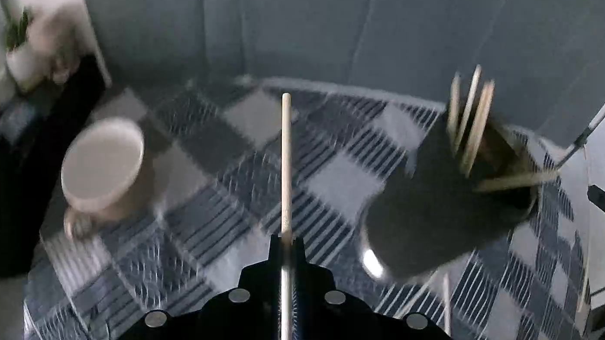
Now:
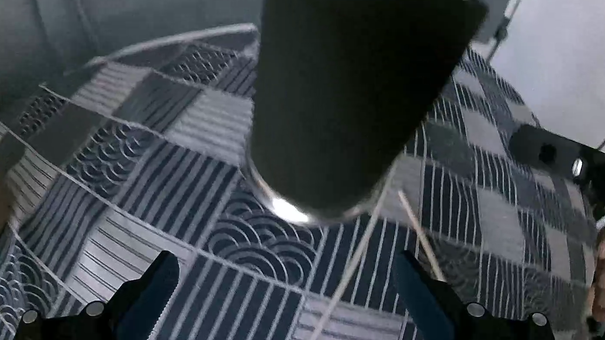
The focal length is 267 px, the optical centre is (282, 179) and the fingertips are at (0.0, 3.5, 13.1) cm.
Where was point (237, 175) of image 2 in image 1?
[351, 233]
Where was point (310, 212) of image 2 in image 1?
[387, 272]
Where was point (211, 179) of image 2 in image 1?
[333, 230]
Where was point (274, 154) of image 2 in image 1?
[386, 227]
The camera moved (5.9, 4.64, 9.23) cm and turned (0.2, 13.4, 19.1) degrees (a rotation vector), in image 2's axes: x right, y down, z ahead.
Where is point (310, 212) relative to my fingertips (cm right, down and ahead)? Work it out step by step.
Same point in image 1: (387, 272)
Lens distortion: too large to triangulate
Depth: about 18.8 cm
Right of the camera = (x - centre x) * depth / focal length = (310 - 282) * 18.8 / 267 = 2.0 cm
Down from the camera = (y - centre y) * depth / focal length = (212 - 179) * 18.8 / 267 = 2.3 cm
Offset = (right, down, depth) - fingertips = (2.0, 2.3, 18.8) - (0.0, 3.5, 13.1) = (2.0, -1.2, 5.7) cm
Between the fingers? no
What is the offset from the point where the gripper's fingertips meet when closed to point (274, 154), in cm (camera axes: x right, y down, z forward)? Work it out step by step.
Same point in image 1: (386, 227)
Lens distortion: too large to triangulate
Depth: about 15.9 cm
Right of the camera = (x - centre x) * depth / focal length = (274 - 282) * 15.9 / 267 = -0.5 cm
Down from the camera = (y - centre y) * depth / focal length = (154 - 179) * 15.9 / 267 = -1.5 cm
Offset = (right, down, depth) - fingertips = (-0.5, -1.5, 15.9) - (0.0, 3.5, 13.1) = (-0.5, -5.0, 2.8) cm
Between the fingers? no
